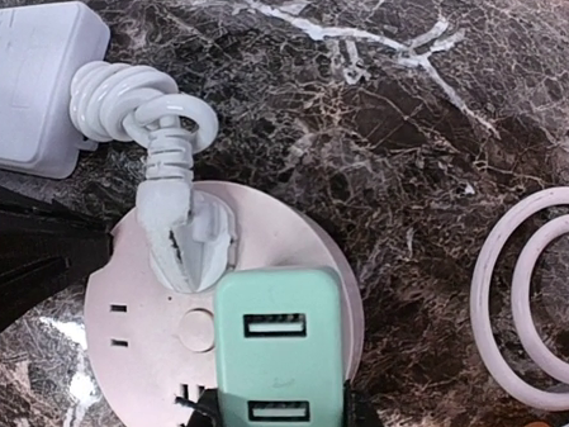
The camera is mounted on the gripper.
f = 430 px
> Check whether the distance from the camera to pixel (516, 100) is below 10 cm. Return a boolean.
False
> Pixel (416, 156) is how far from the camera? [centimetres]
16.5 cm.
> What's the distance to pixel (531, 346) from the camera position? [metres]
0.137 m.
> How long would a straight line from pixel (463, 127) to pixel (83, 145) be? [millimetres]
163 mm.
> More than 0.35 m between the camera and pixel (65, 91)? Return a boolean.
False
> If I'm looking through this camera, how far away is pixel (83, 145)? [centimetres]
17.9 cm.
